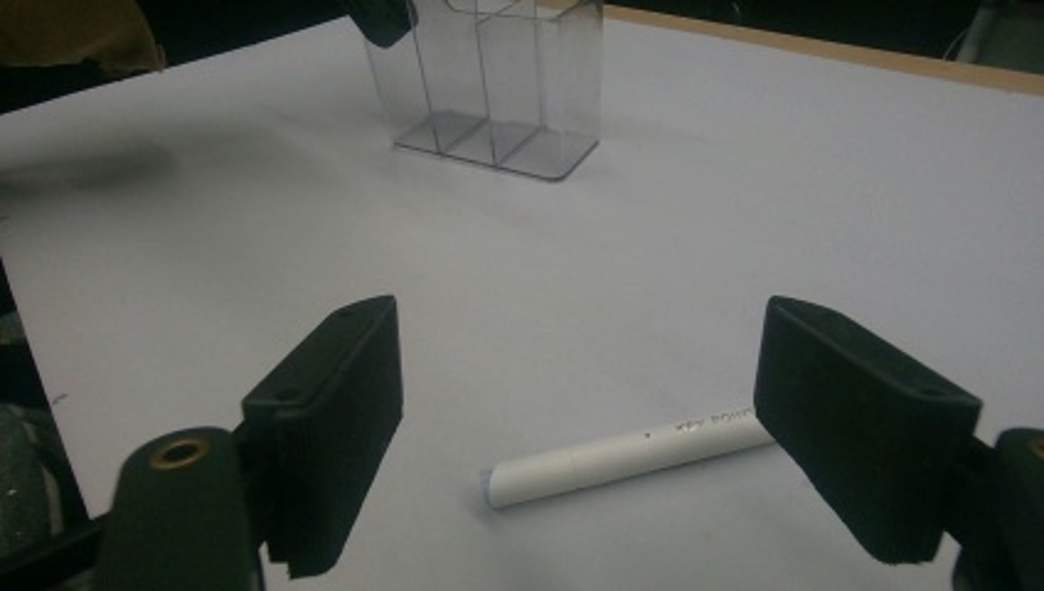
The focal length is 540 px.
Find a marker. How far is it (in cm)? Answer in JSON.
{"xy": [629, 456], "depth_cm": 15.9}
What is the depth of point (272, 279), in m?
0.253
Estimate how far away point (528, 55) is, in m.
0.264
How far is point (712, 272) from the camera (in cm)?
23.5
